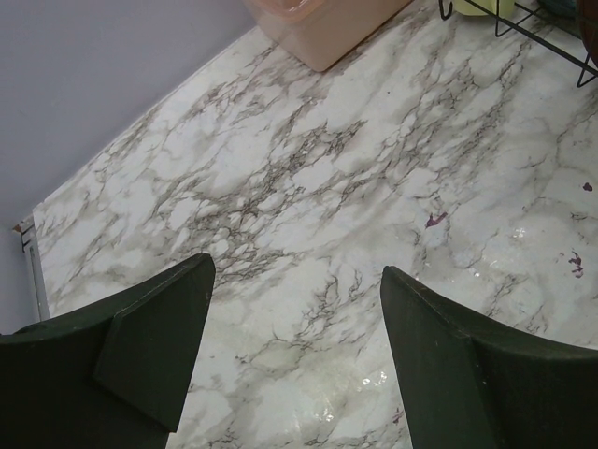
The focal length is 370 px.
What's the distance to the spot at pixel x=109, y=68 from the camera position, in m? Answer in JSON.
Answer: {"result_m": 0.601}
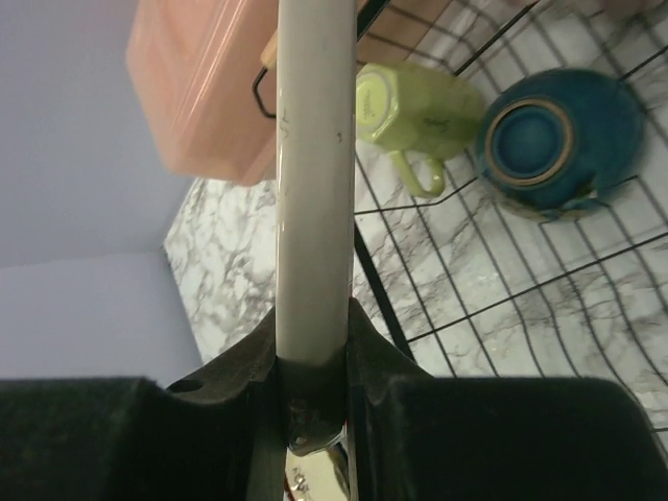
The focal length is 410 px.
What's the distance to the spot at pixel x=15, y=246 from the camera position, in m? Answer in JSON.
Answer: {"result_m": 0.822}
